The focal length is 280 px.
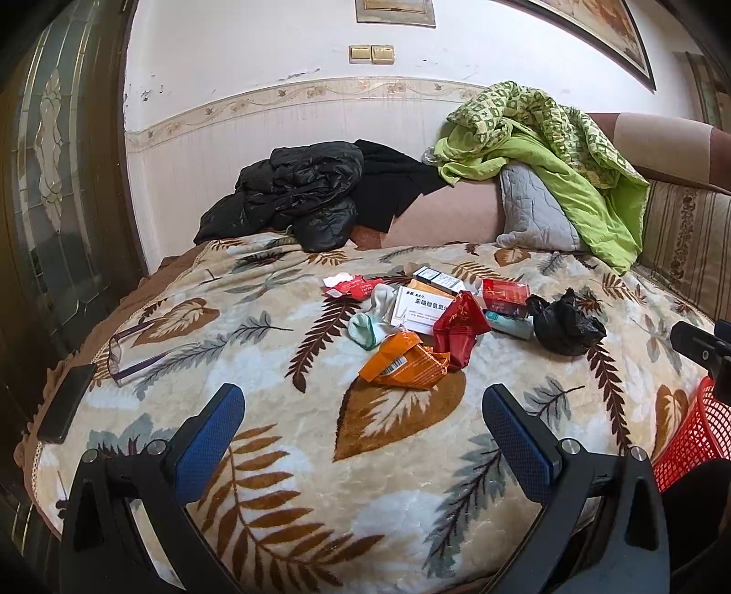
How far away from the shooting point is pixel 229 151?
33.78 inches

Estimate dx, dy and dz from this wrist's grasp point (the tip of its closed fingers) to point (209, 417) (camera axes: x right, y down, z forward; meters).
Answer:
(-0.052, 0.003, -0.052)

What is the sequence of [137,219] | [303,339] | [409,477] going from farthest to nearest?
[137,219] → [303,339] → [409,477]

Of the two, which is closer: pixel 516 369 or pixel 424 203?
pixel 516 369

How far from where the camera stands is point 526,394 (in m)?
0.24

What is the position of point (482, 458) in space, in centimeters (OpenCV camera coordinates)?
(9.6, 12.5, 19.0)

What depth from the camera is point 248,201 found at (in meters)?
0.72

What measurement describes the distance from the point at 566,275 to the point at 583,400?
42.1cm

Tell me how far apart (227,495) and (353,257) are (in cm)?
58.4

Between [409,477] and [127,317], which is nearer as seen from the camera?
[409,477]

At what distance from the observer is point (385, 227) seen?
0.77 metres

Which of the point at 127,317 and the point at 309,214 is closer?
the point at 127,317

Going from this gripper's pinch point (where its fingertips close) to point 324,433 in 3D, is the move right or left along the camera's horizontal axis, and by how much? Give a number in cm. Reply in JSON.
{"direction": "left", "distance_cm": 3.4}

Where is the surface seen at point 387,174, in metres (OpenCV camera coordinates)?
(0.069, -0.389, 0.776)

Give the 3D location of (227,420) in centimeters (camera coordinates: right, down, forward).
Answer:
(-5.1, 4.3, 9.0)

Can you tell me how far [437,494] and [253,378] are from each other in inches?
8.74

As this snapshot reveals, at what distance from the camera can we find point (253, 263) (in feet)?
2.05

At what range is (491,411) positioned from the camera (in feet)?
0.32

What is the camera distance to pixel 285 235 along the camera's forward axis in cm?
72.3

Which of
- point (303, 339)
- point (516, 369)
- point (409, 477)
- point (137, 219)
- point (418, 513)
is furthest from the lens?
point (137, 219)

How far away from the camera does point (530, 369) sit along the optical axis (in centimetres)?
27.6

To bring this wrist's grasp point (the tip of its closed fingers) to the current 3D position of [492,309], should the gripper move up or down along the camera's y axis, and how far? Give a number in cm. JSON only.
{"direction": "up", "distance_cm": 2.8}

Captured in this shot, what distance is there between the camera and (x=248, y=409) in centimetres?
24.7

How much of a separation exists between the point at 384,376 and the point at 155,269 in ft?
3.86

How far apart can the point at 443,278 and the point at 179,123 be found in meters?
1.15

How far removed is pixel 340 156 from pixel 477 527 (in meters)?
0.82

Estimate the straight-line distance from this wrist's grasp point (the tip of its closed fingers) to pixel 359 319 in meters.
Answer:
0.23
